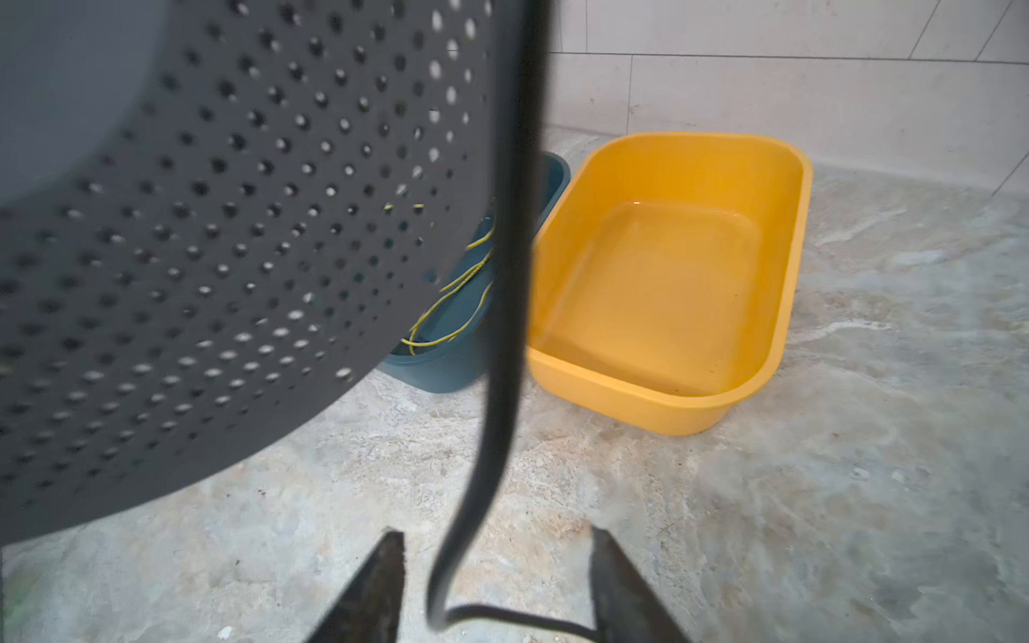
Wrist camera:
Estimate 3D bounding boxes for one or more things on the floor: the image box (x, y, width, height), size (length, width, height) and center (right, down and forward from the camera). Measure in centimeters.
- yellow plastic basin: [528, 133, 284, 302]; [24.3, 16.5, 6.7]; [10.6, -3.7, 28.7] cm

